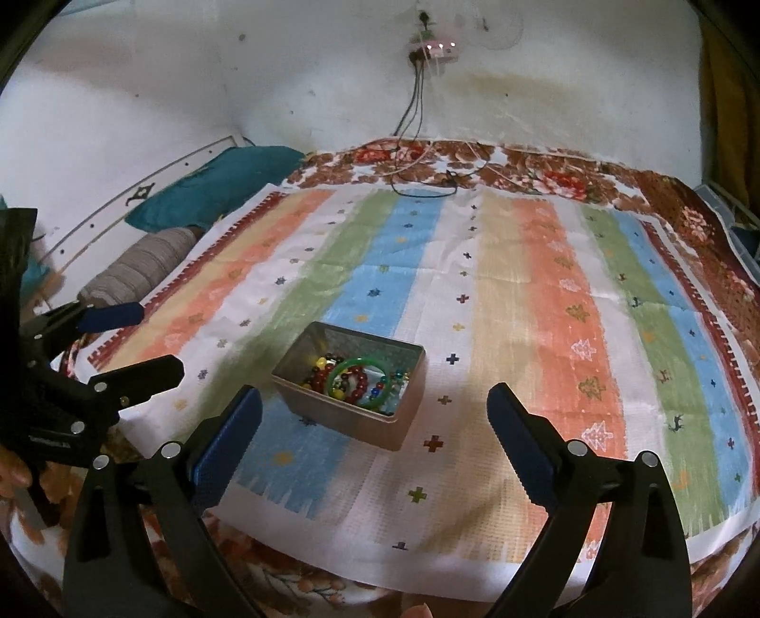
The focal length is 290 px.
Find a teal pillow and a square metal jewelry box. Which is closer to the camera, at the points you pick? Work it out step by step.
Teal pillow: pixel (231, 178), depth ≈ 84.5 cm
Square metal jewelry box: pixel (373, 428), depth ≈ 25.3 cm
Depths: 25.3 < 84.5
Closer: square metal jewelry box
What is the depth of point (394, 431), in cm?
24.8
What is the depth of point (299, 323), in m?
0.43
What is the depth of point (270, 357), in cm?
38.5
